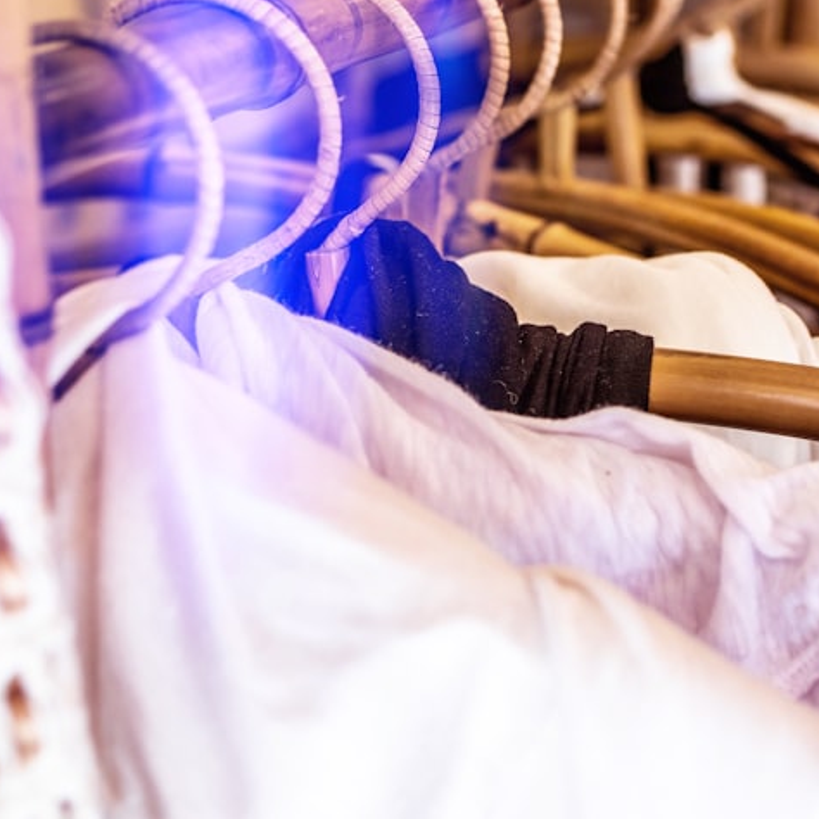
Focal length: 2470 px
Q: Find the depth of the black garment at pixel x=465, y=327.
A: 60.8 cm
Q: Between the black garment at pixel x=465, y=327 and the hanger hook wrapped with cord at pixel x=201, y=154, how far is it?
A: 10.9 cm
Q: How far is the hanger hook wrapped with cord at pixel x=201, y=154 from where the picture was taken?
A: 51.8 cm
